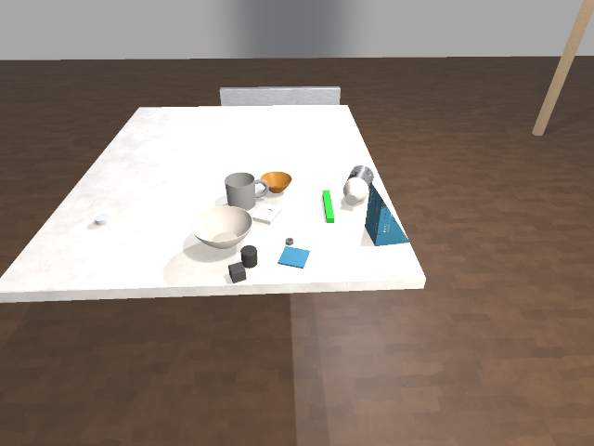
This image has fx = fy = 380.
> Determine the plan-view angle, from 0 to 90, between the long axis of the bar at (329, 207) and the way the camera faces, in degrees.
2
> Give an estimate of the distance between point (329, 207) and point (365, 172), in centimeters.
14
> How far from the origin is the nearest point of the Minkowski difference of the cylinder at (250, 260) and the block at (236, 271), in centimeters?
1
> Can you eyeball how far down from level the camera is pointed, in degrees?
36
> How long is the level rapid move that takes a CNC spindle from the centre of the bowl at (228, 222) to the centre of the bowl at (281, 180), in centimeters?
24
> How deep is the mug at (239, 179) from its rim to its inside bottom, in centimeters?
7
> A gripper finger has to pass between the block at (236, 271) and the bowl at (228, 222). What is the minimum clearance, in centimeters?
4
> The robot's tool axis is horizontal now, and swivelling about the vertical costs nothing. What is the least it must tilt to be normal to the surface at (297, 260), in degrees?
89
